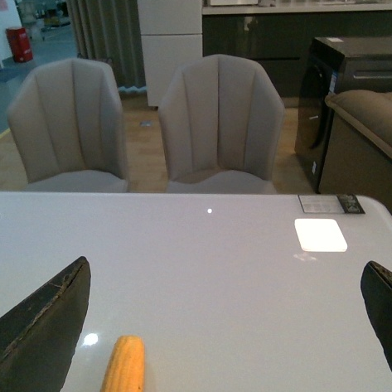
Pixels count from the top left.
Compute the left/right, up/down and forward/back components of the move to the corn cob near (124,365), in the hand frame. I need it in inches.
3.6 inches left, 11.1 inches down and 6.0 inches forward from the fingertips.
